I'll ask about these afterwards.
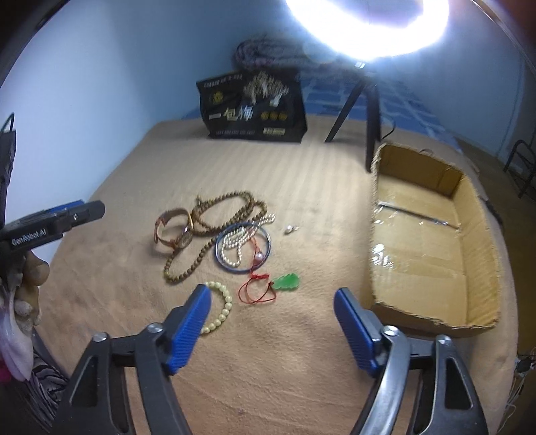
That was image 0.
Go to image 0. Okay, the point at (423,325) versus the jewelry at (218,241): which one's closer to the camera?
The point at (423,325).

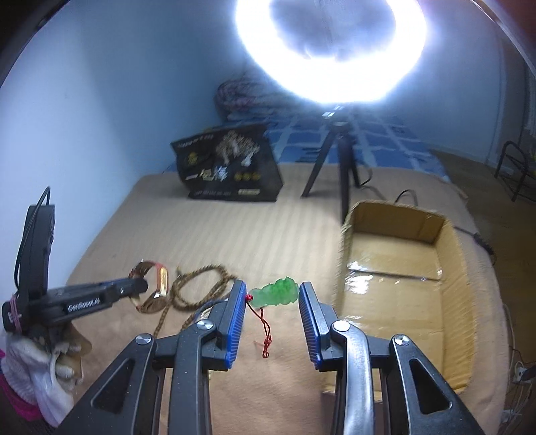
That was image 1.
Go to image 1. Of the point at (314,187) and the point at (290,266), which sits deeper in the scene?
The point at (314,187).

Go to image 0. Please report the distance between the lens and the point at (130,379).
About 16.1 centimeters.

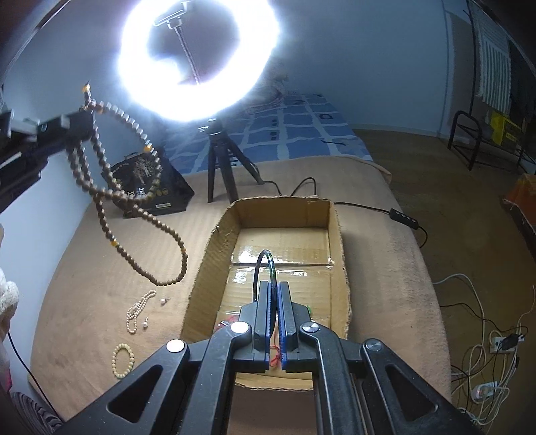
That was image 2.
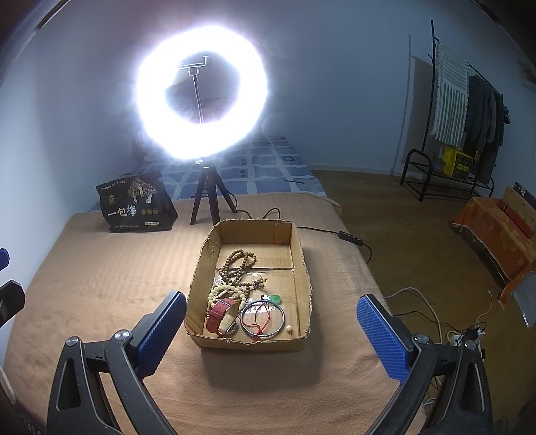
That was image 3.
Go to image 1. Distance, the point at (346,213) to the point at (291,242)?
About 11.1 centimeters.

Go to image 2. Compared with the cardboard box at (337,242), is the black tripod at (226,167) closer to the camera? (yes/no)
No.

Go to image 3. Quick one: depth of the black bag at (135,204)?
About 48.1 centimeters.

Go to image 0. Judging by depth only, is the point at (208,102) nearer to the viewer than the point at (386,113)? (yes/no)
Yes.

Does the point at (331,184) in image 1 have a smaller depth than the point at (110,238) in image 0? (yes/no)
No.

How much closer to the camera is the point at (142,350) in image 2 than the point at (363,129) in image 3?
132.6 centimeters.

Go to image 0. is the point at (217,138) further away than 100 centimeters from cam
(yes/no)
No.

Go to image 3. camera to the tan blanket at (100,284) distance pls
About 34.7 centimeters.

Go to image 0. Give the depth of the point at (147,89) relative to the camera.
About 48.1 centimeters.

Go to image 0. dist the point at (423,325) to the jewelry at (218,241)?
About 25.5 centimeters.

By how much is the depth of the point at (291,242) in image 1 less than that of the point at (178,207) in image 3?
26.7 centimeters.

